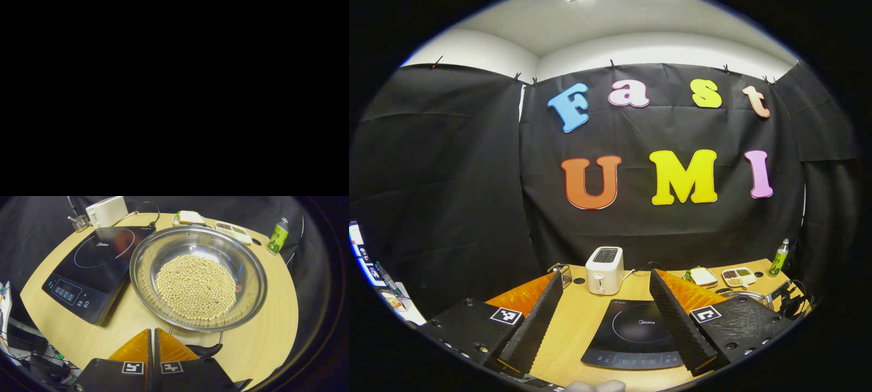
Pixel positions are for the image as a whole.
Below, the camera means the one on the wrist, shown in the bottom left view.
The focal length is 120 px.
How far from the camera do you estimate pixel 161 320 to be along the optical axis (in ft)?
0.763

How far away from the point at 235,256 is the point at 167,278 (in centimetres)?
19.6

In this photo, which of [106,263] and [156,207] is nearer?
[106,263]

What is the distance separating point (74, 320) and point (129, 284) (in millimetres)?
179

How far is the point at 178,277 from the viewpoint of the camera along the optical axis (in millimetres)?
270

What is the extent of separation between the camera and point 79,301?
0.180 meters

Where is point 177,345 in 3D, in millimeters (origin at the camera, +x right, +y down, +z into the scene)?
(5, 60, 112)

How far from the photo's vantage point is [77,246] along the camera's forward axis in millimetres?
271

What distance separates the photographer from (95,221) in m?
0.350

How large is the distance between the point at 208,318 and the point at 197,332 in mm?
38

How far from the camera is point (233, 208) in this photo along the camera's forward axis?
0.458 meters

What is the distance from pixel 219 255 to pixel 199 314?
192 millimetres

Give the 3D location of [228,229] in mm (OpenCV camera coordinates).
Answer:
(250, -299, 406)

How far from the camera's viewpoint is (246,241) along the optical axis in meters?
0.374

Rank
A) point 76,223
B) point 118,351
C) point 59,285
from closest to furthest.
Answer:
point 118,351
point 59,285
point 76,223

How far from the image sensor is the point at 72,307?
0.560 ft

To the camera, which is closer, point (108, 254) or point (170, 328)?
point (170, 328)

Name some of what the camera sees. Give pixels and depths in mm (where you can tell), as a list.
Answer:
- white toaster [107,211]: 339 mm
- small wire holder [80,223]
- wide steel pot [172,245]: 283 mm
- black induction cooktop [98,259]: 241 mm
- green bottle [277,237]
- sandwich plate [190,217]: 409 mm
